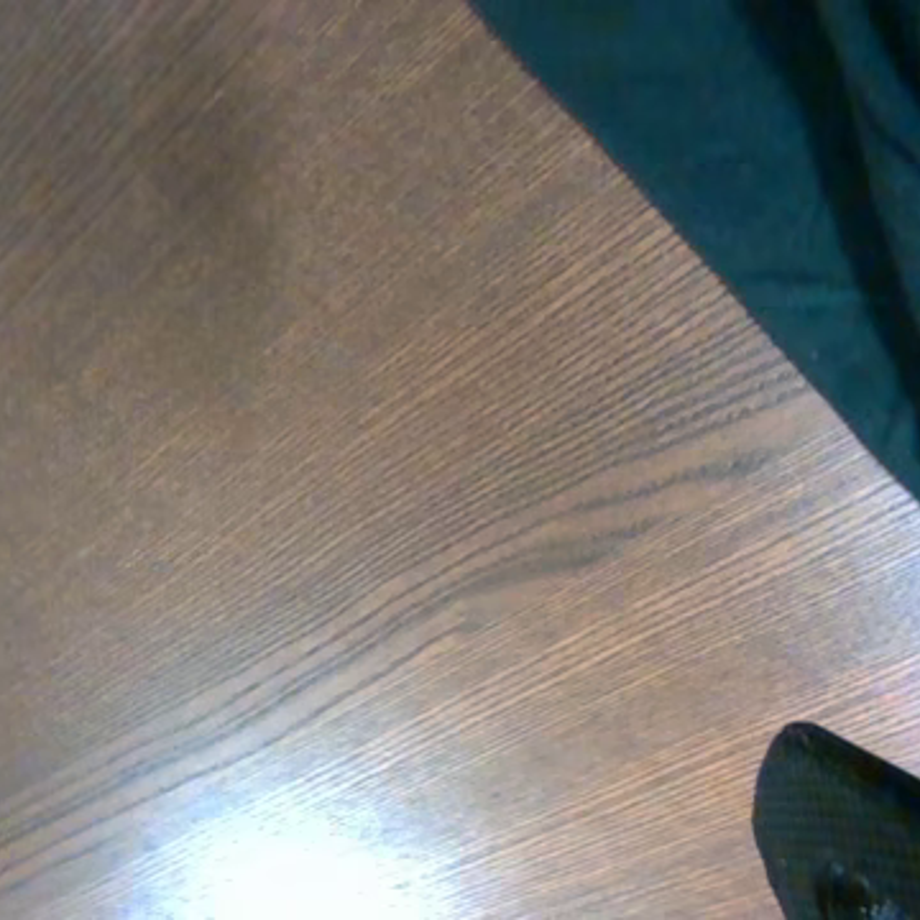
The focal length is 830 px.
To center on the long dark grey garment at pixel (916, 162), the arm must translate right.
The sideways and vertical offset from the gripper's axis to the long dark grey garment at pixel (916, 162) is 120 mm to the right and 55 mm up.
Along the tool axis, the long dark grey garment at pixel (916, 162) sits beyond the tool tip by 122 mm.
